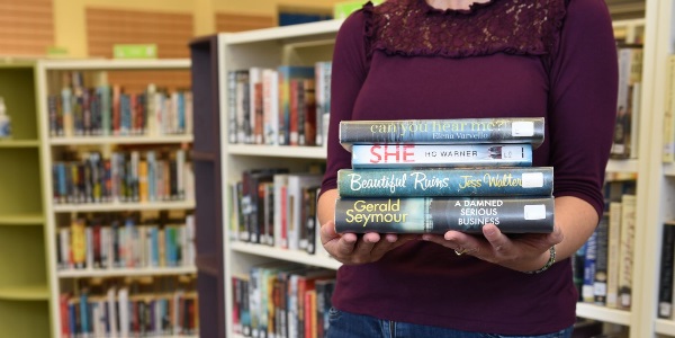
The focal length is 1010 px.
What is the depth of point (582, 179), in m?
1.238
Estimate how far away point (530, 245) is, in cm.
110.9
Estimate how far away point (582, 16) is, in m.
1.247
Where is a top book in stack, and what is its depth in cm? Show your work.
Pixel: (444, 131)
Edge pixels: (339, 135), (543, 131)
Apparent size = √((543 − 339)² + (135 − 131)²) = 204 px
Real size ≈ 22.8 cm
Distance from the camera = focal length × real size / apparent size = 1010 × 22.8 / 204 = 112.9 cm
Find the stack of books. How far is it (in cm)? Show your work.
Pixel: (443, 177)
Edge pixels: (338, 177), (551, 175)
Apparent size = √((551 − 338)² + (177 − 175)²) = 213 px
Real size ≈ 23.4 cm
Distance from the camera = focal length × real size / apparent size = 1010 × 23.4 / 213 = 111.0 cm
